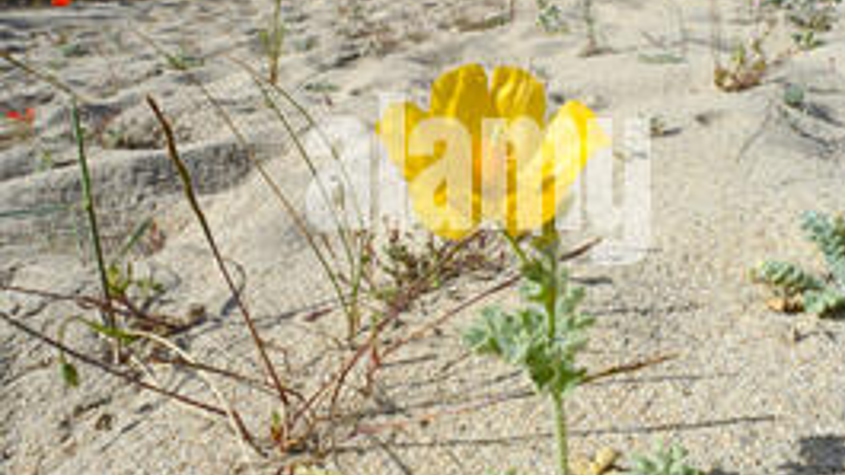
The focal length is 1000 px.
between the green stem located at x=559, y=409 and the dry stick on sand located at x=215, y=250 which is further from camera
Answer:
dry stick on sand
